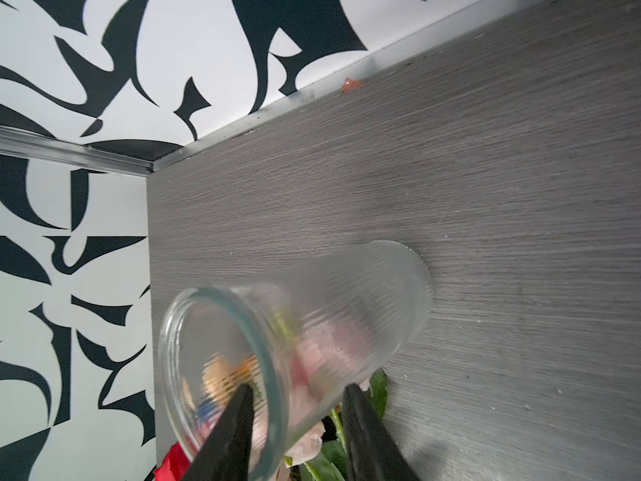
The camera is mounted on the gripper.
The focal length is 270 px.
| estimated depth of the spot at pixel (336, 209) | 29.8 centimeters |
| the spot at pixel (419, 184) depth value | 25.1 centimeters |
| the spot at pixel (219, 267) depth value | 41.4 centimeters |
